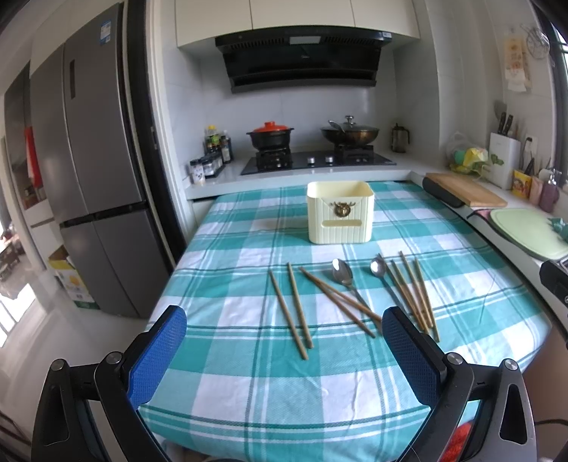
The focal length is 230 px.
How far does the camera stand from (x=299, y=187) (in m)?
0.964

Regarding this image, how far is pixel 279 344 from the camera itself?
1.109 ft

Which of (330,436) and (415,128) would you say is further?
(415,128)

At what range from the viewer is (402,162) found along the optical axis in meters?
1.078

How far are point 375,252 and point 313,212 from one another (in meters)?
0.179

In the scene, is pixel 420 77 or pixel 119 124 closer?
pixel 119 124

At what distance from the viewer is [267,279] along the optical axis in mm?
487

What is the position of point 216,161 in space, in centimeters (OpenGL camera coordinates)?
(-35.3, 36.6, -115.4)

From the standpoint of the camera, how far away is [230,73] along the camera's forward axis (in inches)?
42.84

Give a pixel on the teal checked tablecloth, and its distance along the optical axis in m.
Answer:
(284, 377), 0.284 m

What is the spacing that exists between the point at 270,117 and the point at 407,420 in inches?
60.40

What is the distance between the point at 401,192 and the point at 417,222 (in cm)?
26.0

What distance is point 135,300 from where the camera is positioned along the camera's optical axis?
1.217 m

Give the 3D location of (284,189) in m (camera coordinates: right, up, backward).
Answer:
(0.000, 0.171, -0.966)

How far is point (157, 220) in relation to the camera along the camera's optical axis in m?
0.968

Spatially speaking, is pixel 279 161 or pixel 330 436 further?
pixel 279 161

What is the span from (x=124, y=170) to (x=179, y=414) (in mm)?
998

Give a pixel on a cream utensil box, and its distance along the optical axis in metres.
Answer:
(339, 211), 0.535 metres

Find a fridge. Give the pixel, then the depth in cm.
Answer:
[91, 180], 86.0 cm

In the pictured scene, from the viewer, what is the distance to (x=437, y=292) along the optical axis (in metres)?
0.384
